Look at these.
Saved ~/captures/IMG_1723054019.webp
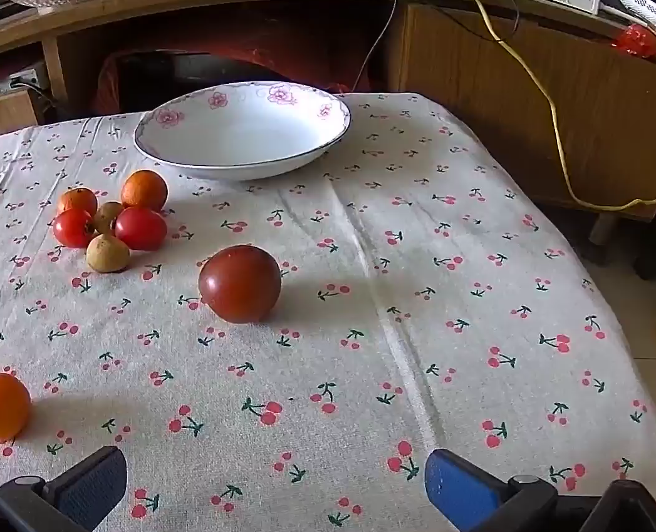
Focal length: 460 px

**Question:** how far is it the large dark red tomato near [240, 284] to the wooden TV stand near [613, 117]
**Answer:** ~552 mm.

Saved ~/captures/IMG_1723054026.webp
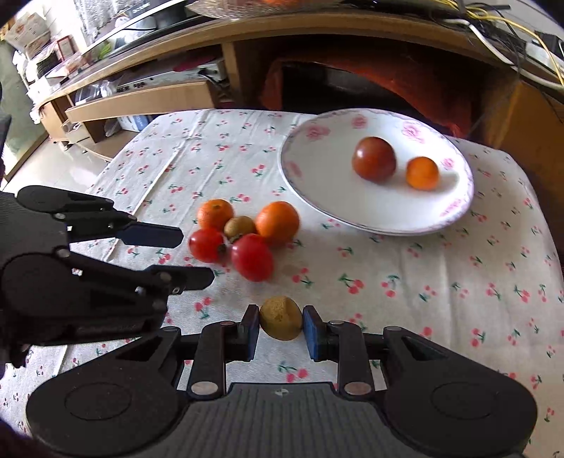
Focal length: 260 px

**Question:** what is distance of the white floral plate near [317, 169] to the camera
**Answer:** ~244 mm.

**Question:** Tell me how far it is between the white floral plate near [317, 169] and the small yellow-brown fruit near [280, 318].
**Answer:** ~161 mm.

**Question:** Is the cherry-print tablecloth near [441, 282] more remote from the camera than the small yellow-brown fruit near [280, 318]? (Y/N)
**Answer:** Y.

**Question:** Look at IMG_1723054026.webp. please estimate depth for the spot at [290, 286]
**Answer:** ~188 mm.

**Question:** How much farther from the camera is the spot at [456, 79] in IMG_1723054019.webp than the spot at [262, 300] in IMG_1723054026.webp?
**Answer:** 321 mm.

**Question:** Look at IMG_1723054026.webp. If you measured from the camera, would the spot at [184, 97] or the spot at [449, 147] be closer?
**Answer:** The spot at [449, 147].

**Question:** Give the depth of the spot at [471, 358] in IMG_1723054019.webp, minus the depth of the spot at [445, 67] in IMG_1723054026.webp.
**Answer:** -103 mm.

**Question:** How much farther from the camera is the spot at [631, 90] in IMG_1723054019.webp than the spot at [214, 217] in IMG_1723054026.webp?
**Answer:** 274 mm.

